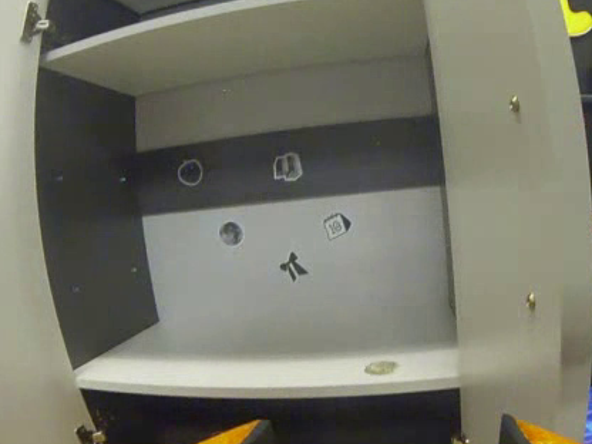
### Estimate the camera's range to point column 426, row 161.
~25.0 inches.

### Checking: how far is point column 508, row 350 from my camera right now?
~8.9 inches.

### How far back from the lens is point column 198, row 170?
~28.2 inches.

